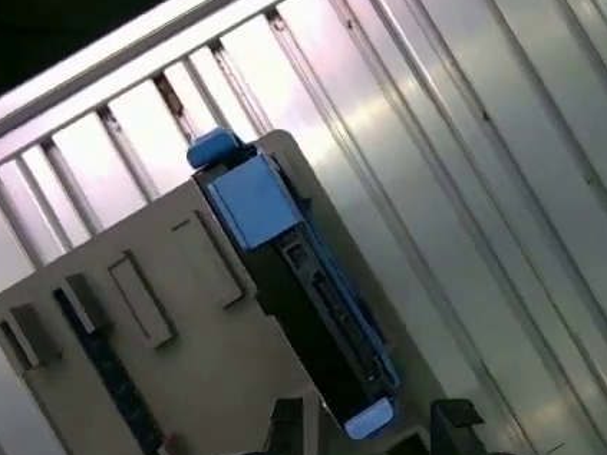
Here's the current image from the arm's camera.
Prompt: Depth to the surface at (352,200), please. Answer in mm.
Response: 349 millimetres.

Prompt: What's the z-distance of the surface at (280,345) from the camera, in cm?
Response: 34.3 centimetres.

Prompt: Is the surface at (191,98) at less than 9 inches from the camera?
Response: No.

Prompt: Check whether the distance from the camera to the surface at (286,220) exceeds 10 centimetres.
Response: Yes.

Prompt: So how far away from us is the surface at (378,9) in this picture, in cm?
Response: 34.9 centimetres.

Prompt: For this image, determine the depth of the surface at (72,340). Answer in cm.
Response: 35.0 centimetres.

